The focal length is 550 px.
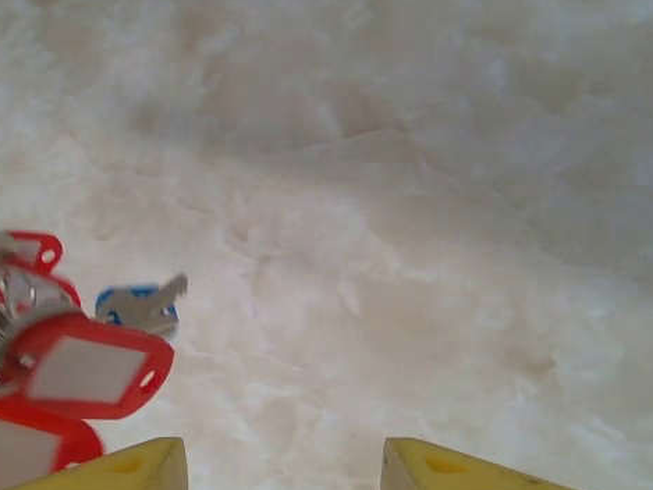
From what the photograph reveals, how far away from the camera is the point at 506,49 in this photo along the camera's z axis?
0.279m

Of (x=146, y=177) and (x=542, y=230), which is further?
(x=146, y=177)

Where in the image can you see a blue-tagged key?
(135, 306)

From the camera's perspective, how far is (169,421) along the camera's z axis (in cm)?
26.7

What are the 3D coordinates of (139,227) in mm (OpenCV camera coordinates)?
(-105, -10, 302)

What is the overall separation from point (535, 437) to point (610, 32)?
189mm

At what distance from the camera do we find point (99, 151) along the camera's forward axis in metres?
0.324

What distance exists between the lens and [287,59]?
0.308 meters

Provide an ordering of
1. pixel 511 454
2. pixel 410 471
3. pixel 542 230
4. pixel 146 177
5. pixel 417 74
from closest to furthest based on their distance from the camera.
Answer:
pixel 410 471 < pixel 511 454 < pixel 542 230 < pixel 417 74 < pixel 146 177

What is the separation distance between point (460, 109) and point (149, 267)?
7.12 inches

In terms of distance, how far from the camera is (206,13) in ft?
1.087

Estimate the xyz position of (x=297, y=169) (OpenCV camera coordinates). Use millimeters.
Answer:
(-16, -40, 288)

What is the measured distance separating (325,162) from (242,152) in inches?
1.87

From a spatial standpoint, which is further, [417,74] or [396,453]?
[417,74]

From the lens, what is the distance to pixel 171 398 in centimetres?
27.0

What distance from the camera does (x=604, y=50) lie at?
0.267 meters

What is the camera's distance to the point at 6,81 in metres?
0.360

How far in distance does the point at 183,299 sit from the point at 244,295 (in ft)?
0.114
